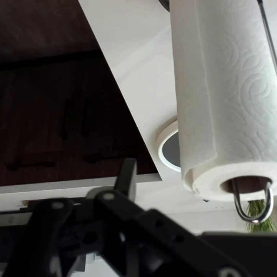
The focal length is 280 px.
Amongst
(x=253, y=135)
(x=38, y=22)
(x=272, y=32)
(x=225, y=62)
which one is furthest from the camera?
(x=38, y=22)

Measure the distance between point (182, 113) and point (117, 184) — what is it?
0.445 ft

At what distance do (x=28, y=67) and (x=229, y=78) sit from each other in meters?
1.774

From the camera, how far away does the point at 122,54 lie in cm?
55.2

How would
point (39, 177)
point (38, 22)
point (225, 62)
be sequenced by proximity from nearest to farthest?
point (225, 62) → point (39, 177) → point (38, 22)

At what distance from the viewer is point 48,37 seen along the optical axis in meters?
1.685

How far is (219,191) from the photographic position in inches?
9.41

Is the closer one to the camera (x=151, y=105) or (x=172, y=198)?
(x=151, y=105)

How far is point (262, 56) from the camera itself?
0.242 metres

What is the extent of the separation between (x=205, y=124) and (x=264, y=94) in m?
0.054

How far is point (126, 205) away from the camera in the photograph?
10.9cm

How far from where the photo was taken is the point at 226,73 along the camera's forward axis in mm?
228

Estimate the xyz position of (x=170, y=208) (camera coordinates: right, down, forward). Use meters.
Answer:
(0.187, 0.404, 1.619)

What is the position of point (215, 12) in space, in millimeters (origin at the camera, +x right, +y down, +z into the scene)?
(74, -120, 266)

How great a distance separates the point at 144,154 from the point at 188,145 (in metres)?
1.063

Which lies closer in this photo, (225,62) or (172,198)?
(225,62)

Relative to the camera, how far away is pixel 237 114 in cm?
20.8

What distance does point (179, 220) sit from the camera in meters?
1.723

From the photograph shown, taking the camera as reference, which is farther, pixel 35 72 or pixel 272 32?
pixel 35 72

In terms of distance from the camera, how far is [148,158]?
1.269 m

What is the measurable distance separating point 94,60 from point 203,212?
1.132 metres

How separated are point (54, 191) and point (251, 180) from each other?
122.3 centimetres

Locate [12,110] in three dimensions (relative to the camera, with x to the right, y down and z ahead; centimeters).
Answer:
(-69.8, -15.5, 162.8)
